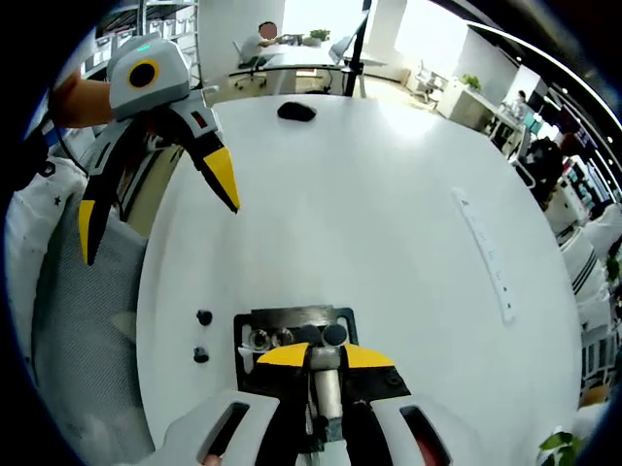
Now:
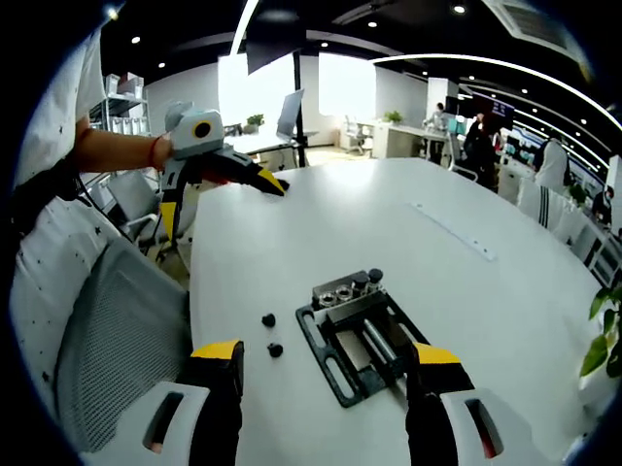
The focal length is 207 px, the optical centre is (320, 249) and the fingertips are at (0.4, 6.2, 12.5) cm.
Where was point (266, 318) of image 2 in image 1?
[202, 315]
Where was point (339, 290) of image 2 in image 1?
[279, 331]
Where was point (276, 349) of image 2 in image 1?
[200, 357]
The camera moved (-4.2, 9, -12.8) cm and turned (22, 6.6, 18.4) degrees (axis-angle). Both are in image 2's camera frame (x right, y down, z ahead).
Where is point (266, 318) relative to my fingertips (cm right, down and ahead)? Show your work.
Match in image 1: (202, 315)
Lens distortion: too large to triangulate
Estimated depth: about 26.0 cm
Right of the camera: about -7.2 cm
Down from the camera: about 9.4 cm
Offset = (right, down, depth) - fingertips = (-7.2, 9.4, 26.0) - (0.4, 6.2, 12.5) = (-7.6, 3.2, 13.5) cm
Between the fingers? no
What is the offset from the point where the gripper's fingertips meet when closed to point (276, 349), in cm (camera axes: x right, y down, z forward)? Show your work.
Match in image 1: (200, 357)
Lens distortion: too large to triangulate
Estimated depth: about 22.6 cm
Right of the camera: about -5.4 cm
Down from the camera: about 12.1 cm
Offset = (right, down, depth) - fingertips = (-5.4, 12.1, 22.6) - (0.4, 6.2, 12.5) = (-5.8, 5.9, 10.1) cm
Between the fingers? no
